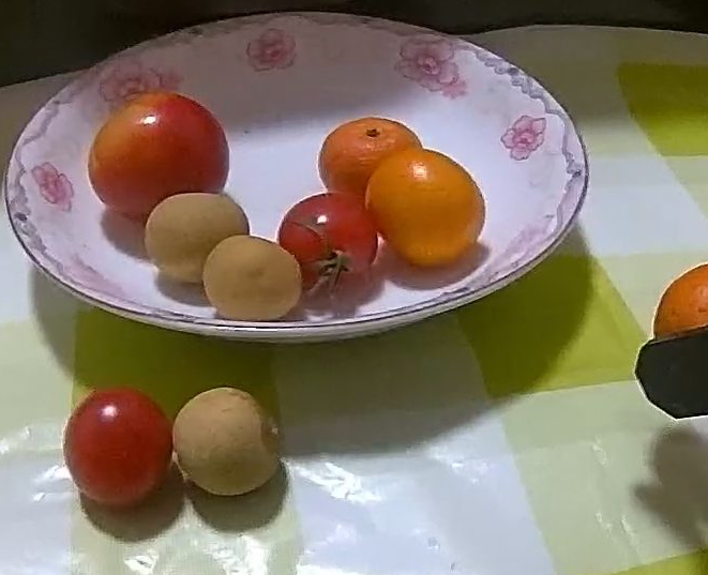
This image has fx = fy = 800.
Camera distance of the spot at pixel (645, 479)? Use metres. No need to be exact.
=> 0.20 metres.
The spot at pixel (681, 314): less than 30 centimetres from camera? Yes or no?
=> Yes.
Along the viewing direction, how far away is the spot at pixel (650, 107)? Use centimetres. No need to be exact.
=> 34 centimetres.
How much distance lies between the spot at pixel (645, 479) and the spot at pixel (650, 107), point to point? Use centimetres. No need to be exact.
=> 20 centimetres.
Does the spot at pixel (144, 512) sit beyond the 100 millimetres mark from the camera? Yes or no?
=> Yes.
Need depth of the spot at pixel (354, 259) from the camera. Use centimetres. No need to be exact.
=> 23 centimetres.
